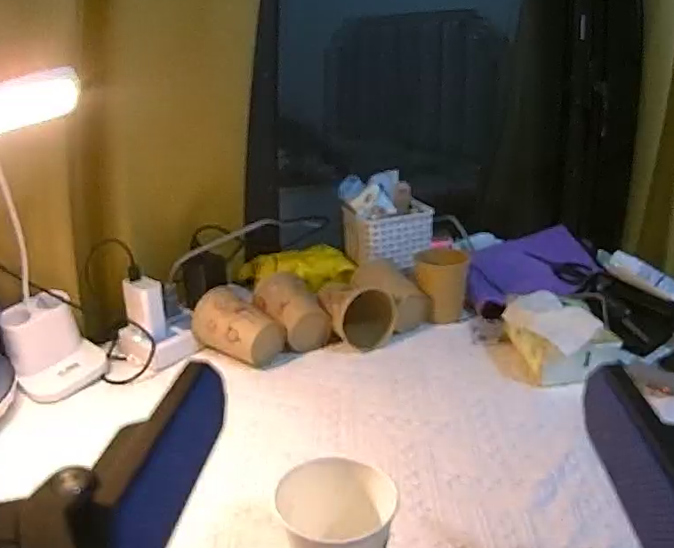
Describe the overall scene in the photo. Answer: A table with a white covering stands in front of a dark window with yellowish curtains, lit by a lamp on the left. Several brown cups, a white basket, a tissue box and some chargers and cables are spread along the back. A pale cup stands at the front between two dark blue gripper fingers.
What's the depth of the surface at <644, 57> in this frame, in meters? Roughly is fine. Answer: 1.02
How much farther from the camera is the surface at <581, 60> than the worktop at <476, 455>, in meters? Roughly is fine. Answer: 0.64
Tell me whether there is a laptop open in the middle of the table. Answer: No, there is no open laptop there.
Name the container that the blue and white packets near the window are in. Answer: In the white basket
